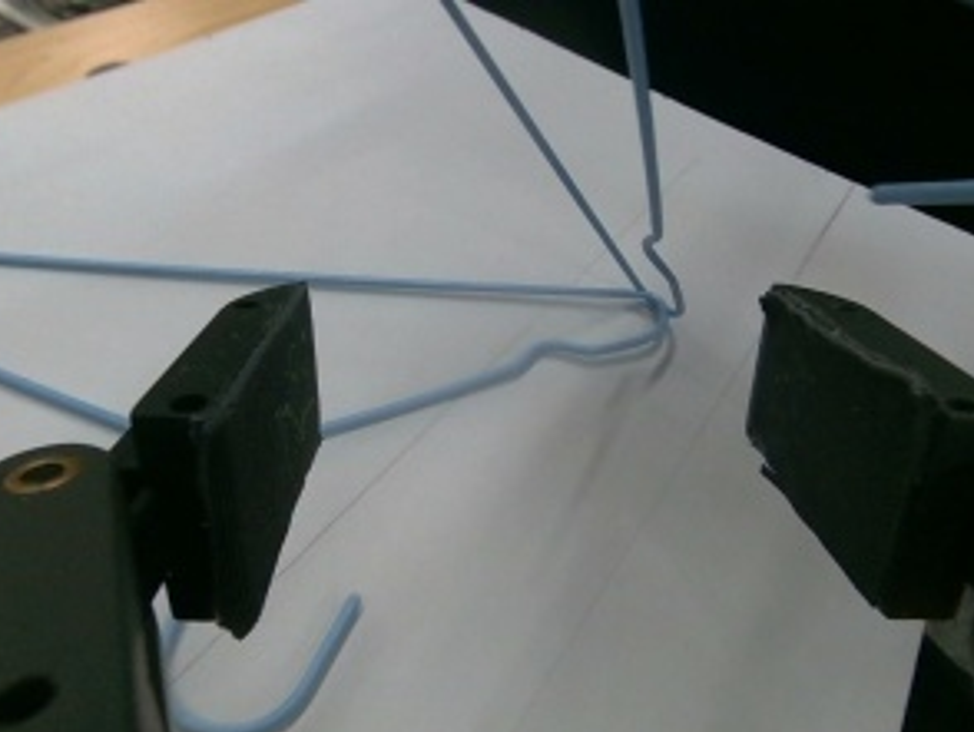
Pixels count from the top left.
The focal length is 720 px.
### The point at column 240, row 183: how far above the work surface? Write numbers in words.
zero centimetres

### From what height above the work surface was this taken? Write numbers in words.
twenty-three centimetres

